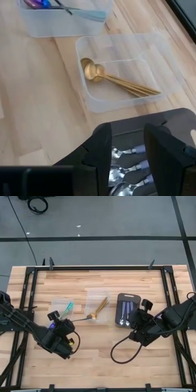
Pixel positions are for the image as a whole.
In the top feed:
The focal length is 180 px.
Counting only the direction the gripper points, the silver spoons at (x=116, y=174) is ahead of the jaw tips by 6 in.
